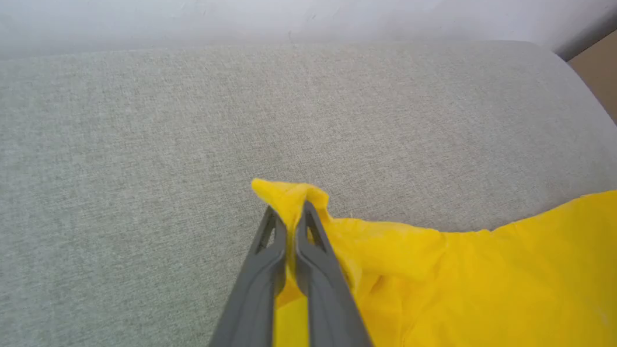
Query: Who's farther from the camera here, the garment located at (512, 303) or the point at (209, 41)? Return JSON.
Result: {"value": "point at (209, 41)"}
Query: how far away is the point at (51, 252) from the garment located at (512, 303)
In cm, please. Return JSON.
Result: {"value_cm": 25.4}
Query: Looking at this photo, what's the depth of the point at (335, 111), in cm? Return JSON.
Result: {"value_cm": 21.3}
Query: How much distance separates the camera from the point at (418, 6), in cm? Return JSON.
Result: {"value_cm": 38.6}
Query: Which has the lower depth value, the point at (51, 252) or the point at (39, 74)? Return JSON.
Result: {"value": "point at (51, 252)"}
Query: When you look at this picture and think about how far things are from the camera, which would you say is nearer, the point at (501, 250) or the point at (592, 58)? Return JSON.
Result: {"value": "point at (501, 250)"}
